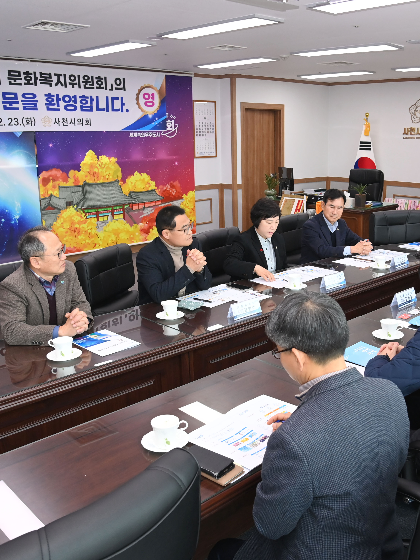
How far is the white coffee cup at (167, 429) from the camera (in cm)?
183.2
